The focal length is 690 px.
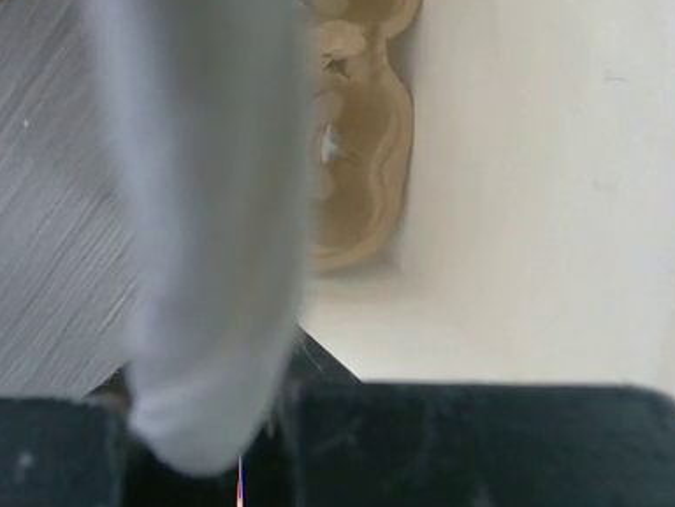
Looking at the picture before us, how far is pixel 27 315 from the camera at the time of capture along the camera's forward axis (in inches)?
14.79

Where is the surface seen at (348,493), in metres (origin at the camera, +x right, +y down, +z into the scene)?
(0.000, 0.011, 0.033)

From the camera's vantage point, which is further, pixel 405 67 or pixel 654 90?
pixel 405 67

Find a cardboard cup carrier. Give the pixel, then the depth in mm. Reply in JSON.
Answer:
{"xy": [352, 48], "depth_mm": 294}

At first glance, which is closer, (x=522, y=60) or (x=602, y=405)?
(x=602, y=405)

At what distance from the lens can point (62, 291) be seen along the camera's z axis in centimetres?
37.4

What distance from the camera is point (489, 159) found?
25.2 centimetres

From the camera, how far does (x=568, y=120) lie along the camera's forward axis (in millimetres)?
217

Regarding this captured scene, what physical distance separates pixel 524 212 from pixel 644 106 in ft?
0.18

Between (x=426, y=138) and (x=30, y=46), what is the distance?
8.01 inches

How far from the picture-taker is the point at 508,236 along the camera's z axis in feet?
0.81

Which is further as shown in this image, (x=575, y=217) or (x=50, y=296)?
(x=50, y=296)

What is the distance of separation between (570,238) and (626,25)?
0.208ft

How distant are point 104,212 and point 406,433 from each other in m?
0.35

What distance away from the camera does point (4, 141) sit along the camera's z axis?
341 mm

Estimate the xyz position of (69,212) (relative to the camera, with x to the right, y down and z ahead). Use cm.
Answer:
(-14.5, -2.2, 36.0)

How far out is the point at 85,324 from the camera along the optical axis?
15.11 inches

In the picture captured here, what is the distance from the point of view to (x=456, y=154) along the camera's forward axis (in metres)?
0.27
